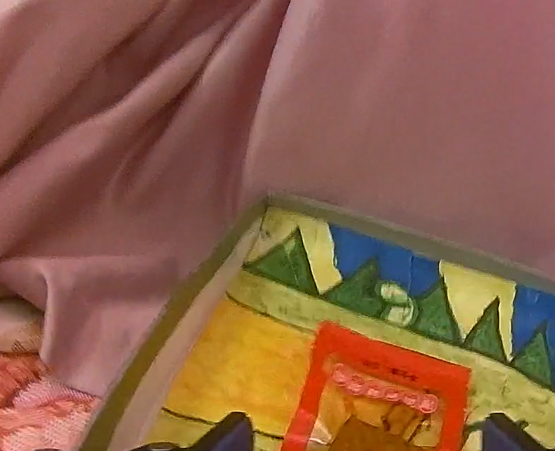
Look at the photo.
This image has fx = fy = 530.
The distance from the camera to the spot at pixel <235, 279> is 28.6 cm.
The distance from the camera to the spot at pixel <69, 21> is 22.1 cm.
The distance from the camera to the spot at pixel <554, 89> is 26.3 cm.
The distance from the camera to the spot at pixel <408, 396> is 21.7 cm.
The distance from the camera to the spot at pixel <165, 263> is 29.1 cm.
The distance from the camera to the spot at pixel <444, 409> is 21.4 cm.
